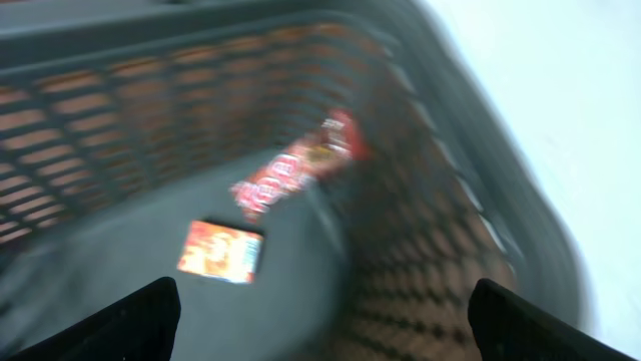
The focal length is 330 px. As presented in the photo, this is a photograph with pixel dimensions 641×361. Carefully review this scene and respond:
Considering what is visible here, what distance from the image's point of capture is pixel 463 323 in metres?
0.26

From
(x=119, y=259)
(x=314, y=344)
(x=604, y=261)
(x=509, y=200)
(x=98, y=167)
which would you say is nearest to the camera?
(x=509, y=200)

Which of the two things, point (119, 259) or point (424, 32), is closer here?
point (424, 32)

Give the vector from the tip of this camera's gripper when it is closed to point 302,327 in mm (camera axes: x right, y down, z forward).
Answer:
(-22, 135, 281)

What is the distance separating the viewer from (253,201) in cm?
37.9

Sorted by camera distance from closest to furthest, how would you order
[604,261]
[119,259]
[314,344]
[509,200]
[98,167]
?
[509,200]
[98,167]
[119,259]
[314,344]
[604,261]

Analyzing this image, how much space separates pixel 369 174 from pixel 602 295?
0.37 m

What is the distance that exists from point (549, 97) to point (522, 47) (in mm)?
69

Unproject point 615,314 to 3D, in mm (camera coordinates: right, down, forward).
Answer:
(377, 171, 415)

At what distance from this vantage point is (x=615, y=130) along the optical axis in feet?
1.15

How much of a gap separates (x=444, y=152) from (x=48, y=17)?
240 millimetres

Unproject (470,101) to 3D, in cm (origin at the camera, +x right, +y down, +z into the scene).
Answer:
(9.5, -5.1, 20.8)

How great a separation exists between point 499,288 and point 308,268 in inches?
13.09

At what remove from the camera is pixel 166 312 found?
0.09m

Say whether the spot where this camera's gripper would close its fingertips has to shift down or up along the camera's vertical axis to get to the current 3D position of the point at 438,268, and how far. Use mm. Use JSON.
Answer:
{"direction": "down", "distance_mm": 42}

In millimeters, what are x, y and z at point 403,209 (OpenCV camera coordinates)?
(73, 25, 295)

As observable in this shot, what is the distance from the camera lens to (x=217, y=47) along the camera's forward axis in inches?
8.70

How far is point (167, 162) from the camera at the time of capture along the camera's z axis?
0.33 meters

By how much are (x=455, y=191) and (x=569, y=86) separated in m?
0.25

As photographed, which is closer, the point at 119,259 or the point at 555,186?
the point at 119,259

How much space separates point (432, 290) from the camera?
29.2cm

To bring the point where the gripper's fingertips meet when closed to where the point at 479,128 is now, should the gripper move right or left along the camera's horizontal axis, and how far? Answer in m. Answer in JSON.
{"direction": "right", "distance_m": 0.101}

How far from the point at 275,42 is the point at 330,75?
0.06m

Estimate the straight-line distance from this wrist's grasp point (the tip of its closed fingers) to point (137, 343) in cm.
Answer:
4.8

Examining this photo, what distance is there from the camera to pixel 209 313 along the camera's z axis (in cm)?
35.3

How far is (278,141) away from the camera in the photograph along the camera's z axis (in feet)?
1.34

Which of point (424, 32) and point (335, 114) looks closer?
point (424, 32)
